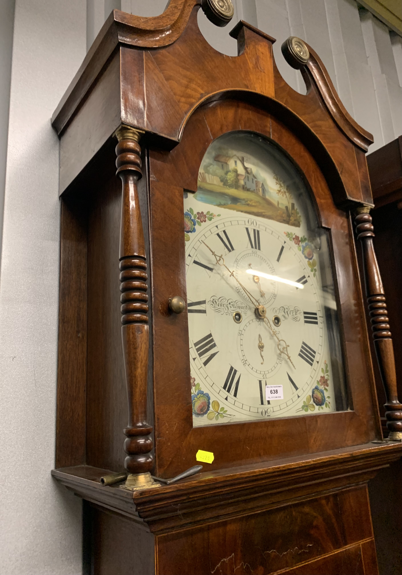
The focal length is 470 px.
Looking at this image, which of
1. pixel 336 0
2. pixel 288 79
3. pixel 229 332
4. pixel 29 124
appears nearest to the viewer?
pixel 229 332

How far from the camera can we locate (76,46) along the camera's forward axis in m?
1.18

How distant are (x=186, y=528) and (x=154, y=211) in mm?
498

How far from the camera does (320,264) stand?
109 cm

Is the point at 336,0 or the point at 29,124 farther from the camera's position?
the point at 336,0

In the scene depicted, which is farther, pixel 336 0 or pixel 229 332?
pixel 336 0

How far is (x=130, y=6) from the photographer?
1.31 meters

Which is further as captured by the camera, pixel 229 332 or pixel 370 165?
pixel 370 165

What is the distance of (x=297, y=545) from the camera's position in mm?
833

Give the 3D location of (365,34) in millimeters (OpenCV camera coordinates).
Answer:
(752, -1153, 2164)

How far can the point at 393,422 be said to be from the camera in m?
1.02

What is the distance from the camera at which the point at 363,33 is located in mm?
2168

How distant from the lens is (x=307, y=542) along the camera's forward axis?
33.4 inches

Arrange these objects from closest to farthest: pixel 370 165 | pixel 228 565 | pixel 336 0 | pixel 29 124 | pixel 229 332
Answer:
pixel 228 565, pixel 229 332, pixel 29 124, pixel 370 165, pixel 336 0

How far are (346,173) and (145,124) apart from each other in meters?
0.54

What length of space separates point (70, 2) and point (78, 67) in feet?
0.61

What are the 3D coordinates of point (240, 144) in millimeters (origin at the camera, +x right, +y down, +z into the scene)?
(85, -307, 1015)

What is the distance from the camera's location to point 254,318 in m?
0.95

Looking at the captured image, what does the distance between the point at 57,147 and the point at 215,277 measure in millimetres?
498

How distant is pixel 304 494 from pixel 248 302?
367 mm

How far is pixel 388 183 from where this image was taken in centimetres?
129

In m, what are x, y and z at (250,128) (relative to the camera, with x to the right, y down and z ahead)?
(0.10, -0.33, 0.99)

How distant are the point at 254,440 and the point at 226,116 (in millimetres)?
625
